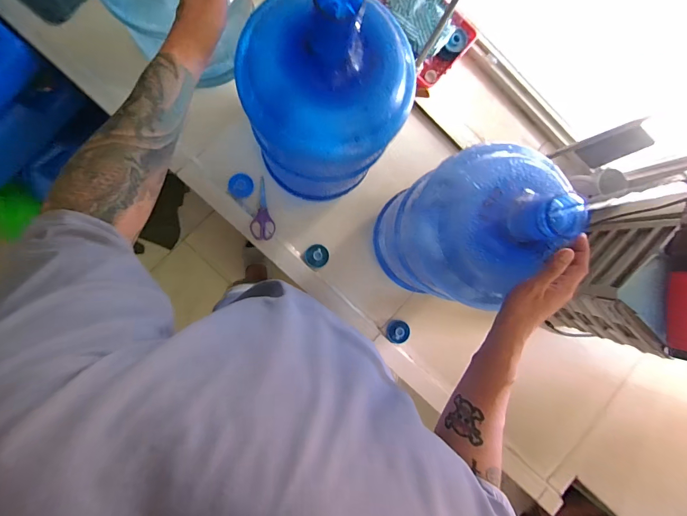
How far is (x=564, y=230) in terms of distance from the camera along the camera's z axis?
1.363 feet

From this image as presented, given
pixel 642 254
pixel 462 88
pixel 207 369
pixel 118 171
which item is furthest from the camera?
pixel 462 88

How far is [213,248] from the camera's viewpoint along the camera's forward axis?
1.450 meters

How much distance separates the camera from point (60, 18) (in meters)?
0.757

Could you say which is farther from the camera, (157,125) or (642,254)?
(642,254)

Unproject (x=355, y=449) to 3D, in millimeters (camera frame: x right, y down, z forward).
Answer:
(8, 136, 243)

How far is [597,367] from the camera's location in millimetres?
866

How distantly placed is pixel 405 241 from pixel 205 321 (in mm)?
382

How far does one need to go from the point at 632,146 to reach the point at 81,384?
1.043 m

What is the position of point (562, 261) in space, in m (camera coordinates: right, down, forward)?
(0.264, 0.004, 0.414)

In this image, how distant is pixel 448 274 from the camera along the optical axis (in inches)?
20.93

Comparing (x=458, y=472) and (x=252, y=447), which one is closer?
(x=252, y=447)

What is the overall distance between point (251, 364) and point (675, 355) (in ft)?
2.406

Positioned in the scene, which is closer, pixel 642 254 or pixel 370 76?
pixel 370 76

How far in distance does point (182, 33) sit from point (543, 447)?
115.2 cm

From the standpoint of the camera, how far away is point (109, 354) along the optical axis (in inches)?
8.08

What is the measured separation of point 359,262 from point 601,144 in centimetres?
66.6

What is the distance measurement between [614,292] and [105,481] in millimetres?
776

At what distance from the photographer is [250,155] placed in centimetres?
80.4

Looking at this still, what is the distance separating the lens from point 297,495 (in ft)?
0.601

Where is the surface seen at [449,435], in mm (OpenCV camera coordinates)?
(142, 238, 458)

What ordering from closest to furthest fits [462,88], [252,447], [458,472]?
[252,447]
[458,472]
[462,88]

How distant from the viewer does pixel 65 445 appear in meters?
0.153
